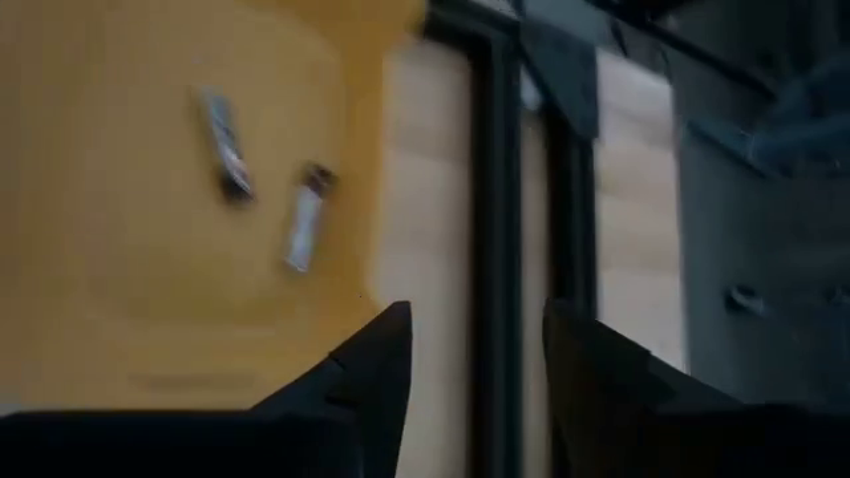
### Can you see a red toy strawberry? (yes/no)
No

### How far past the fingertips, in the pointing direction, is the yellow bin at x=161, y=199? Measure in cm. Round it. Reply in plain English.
Looks like 6cm.

